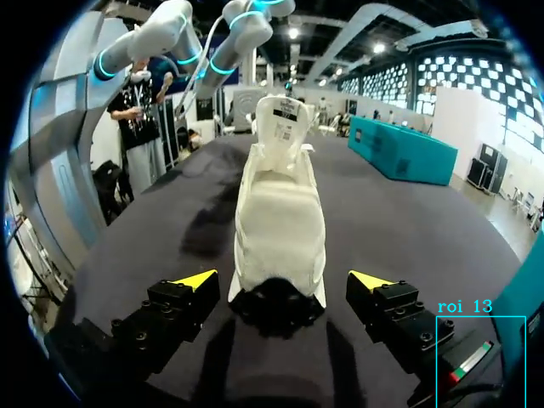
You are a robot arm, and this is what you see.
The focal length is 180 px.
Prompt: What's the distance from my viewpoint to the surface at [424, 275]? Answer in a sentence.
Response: It's roughly 16.7 centimetres from the lens.

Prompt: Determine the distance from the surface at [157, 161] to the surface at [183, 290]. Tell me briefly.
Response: Looks like 162.2 centimetres.

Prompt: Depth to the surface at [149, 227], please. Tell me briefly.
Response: About 24.0 centimetres.

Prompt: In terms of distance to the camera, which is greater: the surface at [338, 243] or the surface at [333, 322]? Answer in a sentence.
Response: That's the surface at [338, 243].

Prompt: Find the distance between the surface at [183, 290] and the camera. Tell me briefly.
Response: Somewhere near 6.9 centimetres.

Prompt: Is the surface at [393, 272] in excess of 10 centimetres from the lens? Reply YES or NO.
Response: YES

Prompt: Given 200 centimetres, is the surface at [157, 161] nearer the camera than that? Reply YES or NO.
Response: YES

